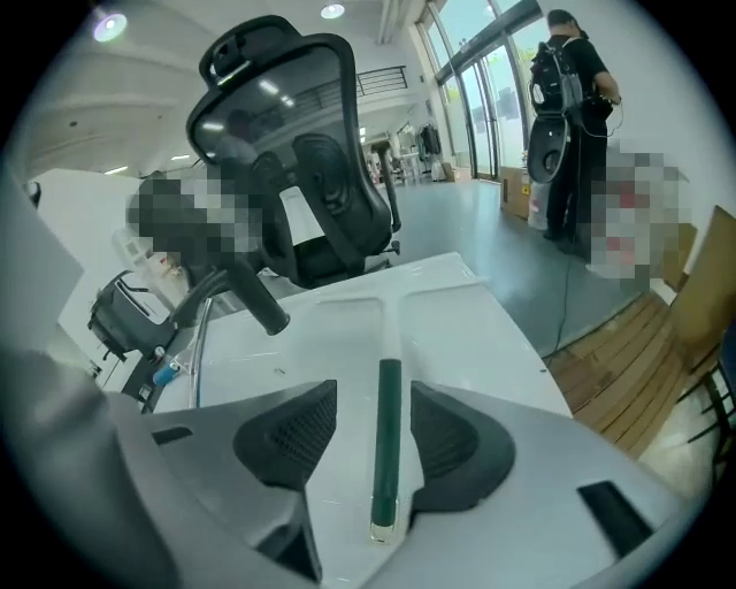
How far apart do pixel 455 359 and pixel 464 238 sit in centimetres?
142.0

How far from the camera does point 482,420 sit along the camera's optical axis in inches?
2.08

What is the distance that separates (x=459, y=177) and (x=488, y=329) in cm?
407.3

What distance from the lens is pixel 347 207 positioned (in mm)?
498

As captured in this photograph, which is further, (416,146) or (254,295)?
(416,146)

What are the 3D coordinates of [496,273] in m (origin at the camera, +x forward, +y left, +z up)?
(0.922, -0.760, 0.142)

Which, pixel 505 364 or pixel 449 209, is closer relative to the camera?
pixel 505 364

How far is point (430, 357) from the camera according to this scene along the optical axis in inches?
6.87

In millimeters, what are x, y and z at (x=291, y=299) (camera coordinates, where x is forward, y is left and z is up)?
(285, 138, -6)

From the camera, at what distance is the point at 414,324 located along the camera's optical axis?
0.20m

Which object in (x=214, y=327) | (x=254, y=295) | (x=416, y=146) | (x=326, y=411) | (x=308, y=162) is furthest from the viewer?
(x=416, y=146)

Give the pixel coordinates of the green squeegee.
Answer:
(389, 420)

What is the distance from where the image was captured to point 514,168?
3.700ft

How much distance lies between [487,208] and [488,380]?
220.5cm

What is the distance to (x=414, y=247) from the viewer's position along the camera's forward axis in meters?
1.38

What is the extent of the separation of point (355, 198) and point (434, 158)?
15.285 feet

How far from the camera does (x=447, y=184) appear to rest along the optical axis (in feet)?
9.79

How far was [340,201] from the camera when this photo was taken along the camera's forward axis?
49.0 centimetres
